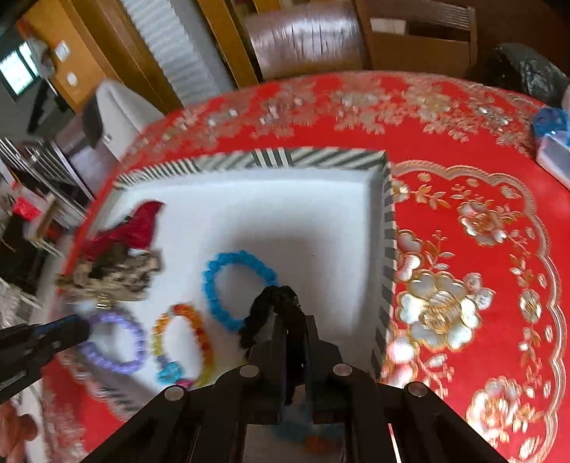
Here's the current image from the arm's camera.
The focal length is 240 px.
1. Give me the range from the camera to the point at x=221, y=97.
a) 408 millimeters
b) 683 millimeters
a
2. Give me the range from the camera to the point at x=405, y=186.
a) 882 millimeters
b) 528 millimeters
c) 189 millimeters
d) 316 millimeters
c
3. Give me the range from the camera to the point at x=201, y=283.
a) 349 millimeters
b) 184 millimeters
b
